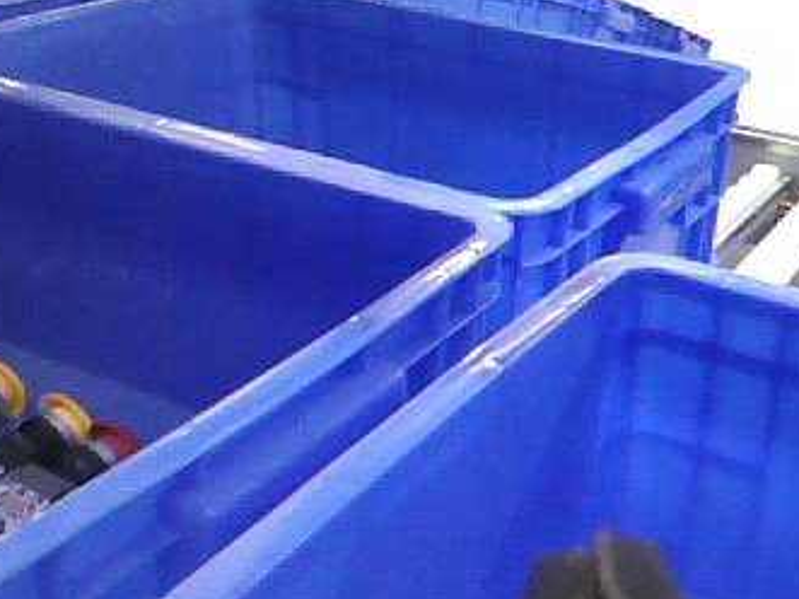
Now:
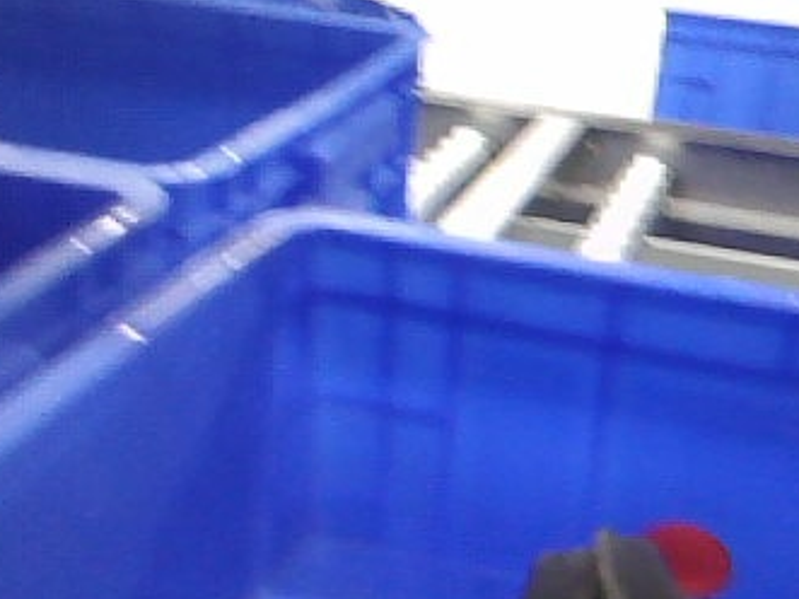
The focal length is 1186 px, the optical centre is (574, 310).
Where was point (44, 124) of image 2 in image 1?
[380, 139]
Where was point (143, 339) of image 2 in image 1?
[502, 371]
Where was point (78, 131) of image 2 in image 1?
[409, 148]
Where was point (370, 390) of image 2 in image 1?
[687, 433]
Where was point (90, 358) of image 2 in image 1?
[460, 388]
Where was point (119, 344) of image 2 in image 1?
[484, 376]
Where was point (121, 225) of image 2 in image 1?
[474, 254]
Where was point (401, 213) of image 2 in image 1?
[709, 253]
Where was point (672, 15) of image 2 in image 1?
out of view
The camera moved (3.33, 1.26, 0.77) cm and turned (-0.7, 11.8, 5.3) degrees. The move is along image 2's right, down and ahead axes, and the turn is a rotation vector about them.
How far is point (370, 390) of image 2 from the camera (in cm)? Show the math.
Match in image 1: (687, 433)
Lens distortion: small
Corrected for the turn = (687, 433) rotated by (0.7, -11.8, -5.3) degrees = (452, 419)
Shift in x = 452 - 370 = 82 px
Pixels from centre = 452 - 574 = -122 px
Depth = (focal length × move right - pixels from centre × move ahead) / shift = (1186 × 3.33 - (-122) × 0.77) / 82 = (3949.38 - (-93.94)) / 82 = 4043.32 / 82 = 49.3 cm
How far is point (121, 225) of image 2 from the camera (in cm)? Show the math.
Match in image 1: (474, 254)
Lens distortion: small
Corrected for the turn = (474, 254) rotated by (0.7, -11.8, -5.3) degrees = (214, 258)
Shift in x = 214 - 121 = 93 px
Pixels from centre = 214 - 574 = -360 px
Depth = (focal length × move right - pixels from centre × move ahead) / shift = (1186 × 3.33 - (-360) × 0.77) / 93 = (3949.38 - (-277.2)) / 93 = 4226.58 / 93 = 45.4 cm
